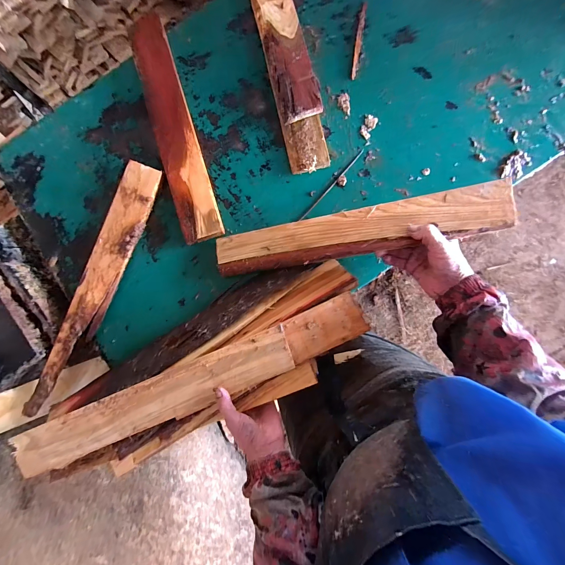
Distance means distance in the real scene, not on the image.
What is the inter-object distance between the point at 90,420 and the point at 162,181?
43.6cm

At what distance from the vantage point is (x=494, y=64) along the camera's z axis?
0.54 meters

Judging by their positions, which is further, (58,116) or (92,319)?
(58,116)

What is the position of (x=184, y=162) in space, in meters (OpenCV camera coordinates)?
(-0.188, -0.228, 0.519)

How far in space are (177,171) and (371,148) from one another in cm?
37.0

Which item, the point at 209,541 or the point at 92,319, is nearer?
the point at 92,319

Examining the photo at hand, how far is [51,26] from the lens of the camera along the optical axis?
970 mm

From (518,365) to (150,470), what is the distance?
2.843ft

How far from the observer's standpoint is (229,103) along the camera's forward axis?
0.55 m

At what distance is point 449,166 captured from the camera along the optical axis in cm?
52.2

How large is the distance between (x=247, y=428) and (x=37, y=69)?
1.51m

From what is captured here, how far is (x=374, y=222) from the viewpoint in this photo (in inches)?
17.14

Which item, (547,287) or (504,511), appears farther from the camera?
(547,287)

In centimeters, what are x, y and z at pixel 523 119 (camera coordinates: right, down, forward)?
(45.0, -30.6, 52.7)

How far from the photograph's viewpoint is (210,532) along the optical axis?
2.553 ft

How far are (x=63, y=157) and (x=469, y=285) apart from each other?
0.76 m

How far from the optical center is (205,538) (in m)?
0.75

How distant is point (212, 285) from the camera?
52.0 cm

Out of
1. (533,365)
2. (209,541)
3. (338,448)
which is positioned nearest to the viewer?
(533,365)

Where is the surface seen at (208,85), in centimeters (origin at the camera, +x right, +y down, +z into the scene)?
(-15.2, -40.2, 55.9)

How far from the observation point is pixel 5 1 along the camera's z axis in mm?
850

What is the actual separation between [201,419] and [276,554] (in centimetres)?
20.1

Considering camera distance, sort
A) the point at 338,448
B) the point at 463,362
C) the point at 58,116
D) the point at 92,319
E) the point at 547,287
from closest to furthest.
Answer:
the point at 463,362 → the point at 338,448 → the point at 92,319 → the point at 58,116 → the point at 547,287
